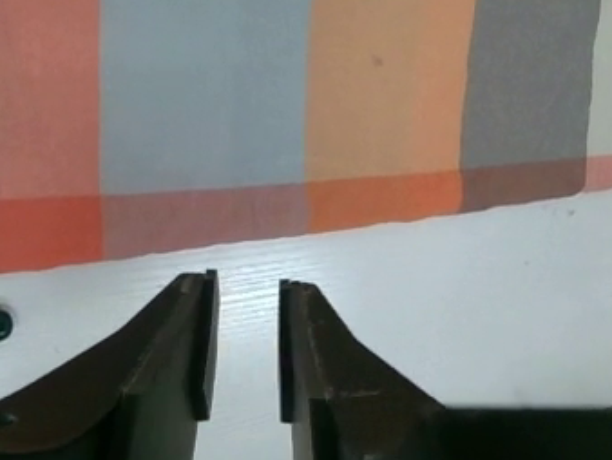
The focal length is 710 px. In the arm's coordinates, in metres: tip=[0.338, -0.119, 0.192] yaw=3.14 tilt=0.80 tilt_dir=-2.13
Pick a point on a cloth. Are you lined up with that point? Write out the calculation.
Cloth: pixel (113, 17)
Where the gripper would land if lowered vertically: (62, 170)
Gap right in the image ≈ 0.025 m
Gap up in the image ≈ 0.062 m
Image right, in the arm's axes = (cos(yaw), sin(yaw)) = (cos(3.14), sin(3.14)) = (-1.000, 0.002)
Image up, in the arm's axes = (-sin(yaw), cos(yaw)) = (-0.002, -1.000)
Move = gap right × image right + gap up × image up = 0.025 × (-1.000, 0.002) + 0.062 × (-0.002, -1.000) = (-0.025, -0.062) m
New position = tip + move = (0.338, -0.119) + (-0.025, -0.062) = (0.313, -0.181) m
Length of the move = √((-0.025)² + (-0.062)²) = 0.067 m
Lined up (within 0.02 m)? 0.067 ≥ 0.02, so no
